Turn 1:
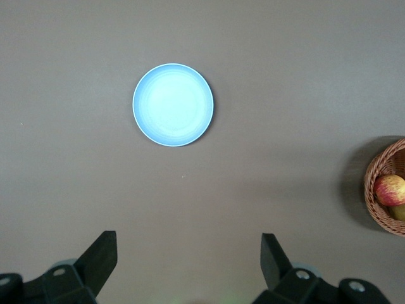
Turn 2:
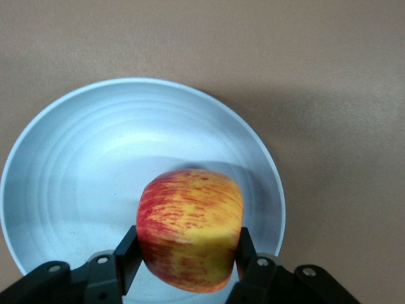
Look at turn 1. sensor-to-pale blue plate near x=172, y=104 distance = 613 millimeters
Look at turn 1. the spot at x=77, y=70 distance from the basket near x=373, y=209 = 796 millimeters
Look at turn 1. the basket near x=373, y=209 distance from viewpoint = 565 millimeters
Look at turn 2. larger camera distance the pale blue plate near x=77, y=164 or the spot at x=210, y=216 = The pale blue plate near x=77, y=164
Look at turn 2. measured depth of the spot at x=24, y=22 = 164 millimeters
